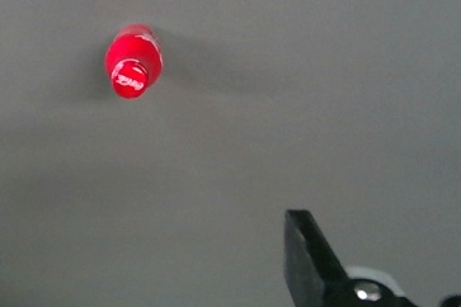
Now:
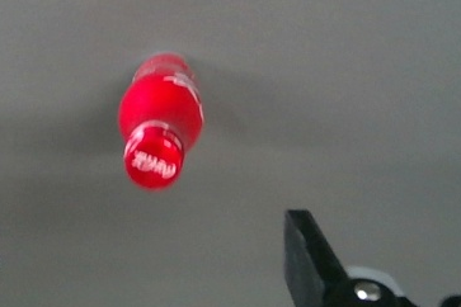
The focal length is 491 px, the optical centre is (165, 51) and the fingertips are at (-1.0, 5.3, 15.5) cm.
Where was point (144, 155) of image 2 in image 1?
[124, 77]
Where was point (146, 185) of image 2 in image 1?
[124, 95]
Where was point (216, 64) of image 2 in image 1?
[174, 31]
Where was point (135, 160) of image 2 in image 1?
[118, 80]
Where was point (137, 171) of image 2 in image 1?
[119, 85]
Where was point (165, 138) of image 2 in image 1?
[137, 67]
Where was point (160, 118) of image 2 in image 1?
[133, 57]
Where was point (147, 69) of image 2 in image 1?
[124, 32]
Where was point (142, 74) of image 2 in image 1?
[120, 34]
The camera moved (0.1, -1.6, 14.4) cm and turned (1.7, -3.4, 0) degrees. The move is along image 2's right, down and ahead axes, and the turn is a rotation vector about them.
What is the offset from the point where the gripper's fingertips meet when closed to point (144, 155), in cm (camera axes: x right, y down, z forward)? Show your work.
Same point in image 1: (124, 77)
Lens distortion: small
With the camera's turn undone = (124, 77) rotated by (-1.7, 3.4, 0) degrees = (153, 92)
Shift in y = 92 - 155 = -63 px
Pixels from centre = 92 - 51 = 41 px
Depth = (focal length * move down - pixels from centre * move ahead) / shift = (491 * (-1.6) - 41 * 14.4) / (-63) = (-785.6 - 590.4) / (-63) = -1376 / (-63) = 21.8 cm
Right of the camera = (x - centre x) * depth / focal length = (144 - 165) * 21.8 / 491 = -0.9 cm
Down from the camera = (y - centre y) * depth / focal length = (155 - 51) * 21.8 / 491 = 4.6 cm
Offset = (right, down, depth) - fingertips = (-0.9, 4.6, 21.8) - (-1.0, 5.3, 15.5) = (0.1, -0.7, 6.3) cm
Is that point where the fingertips would close? no
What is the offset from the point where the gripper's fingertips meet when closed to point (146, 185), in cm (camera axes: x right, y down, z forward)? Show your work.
Same point in image 1: (124, 95)
Lens distortion: small
With the camera's turn undone = (124, 95) rotated by (-1.7, 3.4, 0) degrees = (153, 110)
Shift in y = 110 - 185 = -75 px
Pixels from centre = 110 - 51 = 59 px
Depth = (focal length * move down - pixels from centre * move ahead) / shift = (491 * (-1.6) - 59 * 14.4) / (-75) = (-785.6 - 849.6) / (-75) = -1635.2 / (-75) = 21.8 cm
Right of the camera = (x - centre x) * depth / focal length = (146 - 165) * 21.8 / 491 = -0.8 cm
Down from the camera = (y - centre y) * depth / focal length = (185 - 51) * 21.8 / 491 = 5.9 cm
Offset = (right, down, depth) - fingertips = (-0.8, 5.9, 21.8) - (-1.0, 5.3, 15.5) = (0.2, 0.6, 6.3) cm
Is that point where the fingertips would close? no
